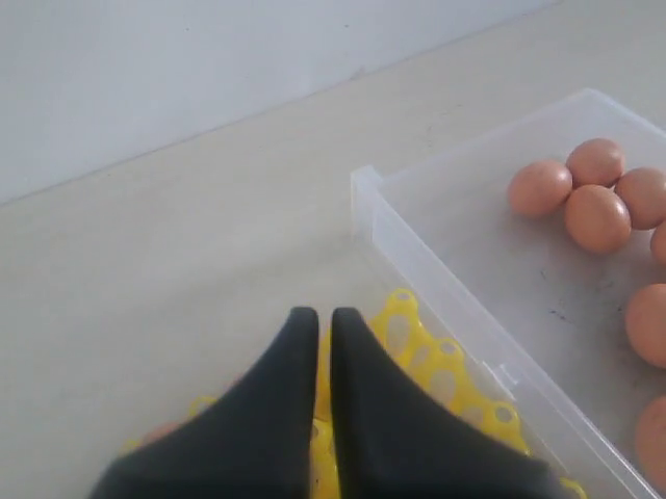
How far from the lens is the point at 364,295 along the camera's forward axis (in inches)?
15.60

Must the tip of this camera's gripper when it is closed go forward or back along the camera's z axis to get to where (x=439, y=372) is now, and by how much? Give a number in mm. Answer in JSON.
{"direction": "forward", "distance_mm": 201}

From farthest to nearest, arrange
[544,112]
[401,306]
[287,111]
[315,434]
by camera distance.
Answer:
[287,111], [544,112], [401,306], [315,434]

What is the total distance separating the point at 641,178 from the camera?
399 millimetres

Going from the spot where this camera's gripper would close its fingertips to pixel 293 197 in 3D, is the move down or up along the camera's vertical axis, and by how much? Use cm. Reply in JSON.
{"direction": "up", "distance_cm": 5.9}

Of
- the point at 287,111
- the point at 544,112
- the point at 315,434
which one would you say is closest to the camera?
the point at 315,434

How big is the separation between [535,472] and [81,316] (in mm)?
427

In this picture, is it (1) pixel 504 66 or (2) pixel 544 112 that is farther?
(1) pixel 504 66

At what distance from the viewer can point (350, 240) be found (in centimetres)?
43.4

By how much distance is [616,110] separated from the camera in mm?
436

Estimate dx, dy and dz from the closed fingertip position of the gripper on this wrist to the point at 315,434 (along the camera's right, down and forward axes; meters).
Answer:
(-0.004, -0.006, -0.055)

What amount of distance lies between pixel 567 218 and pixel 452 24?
0.311m

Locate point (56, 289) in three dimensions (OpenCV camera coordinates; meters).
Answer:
(-0.231, 0.053, 0.437)

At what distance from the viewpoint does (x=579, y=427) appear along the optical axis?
10.80 inches

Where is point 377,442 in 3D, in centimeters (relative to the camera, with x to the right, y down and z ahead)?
(0.6, 2.6, 6.2)

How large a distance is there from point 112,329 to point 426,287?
24.4 centimetres

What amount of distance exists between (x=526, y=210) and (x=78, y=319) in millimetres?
370

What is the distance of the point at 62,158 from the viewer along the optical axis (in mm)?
500

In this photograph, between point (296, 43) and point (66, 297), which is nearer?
point (66, 297)

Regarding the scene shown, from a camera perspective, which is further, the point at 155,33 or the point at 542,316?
the point at 155,33

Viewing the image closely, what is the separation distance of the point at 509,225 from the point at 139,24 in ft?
1.184

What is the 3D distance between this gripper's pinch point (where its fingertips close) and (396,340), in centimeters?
24.2

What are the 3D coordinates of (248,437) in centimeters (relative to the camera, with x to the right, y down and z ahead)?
(-1.0, 2.6, 6.4)

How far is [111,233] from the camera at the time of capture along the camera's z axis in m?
0.474

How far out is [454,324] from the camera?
351 mm

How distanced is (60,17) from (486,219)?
0.387 meters

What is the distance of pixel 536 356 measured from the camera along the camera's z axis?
1.153ft
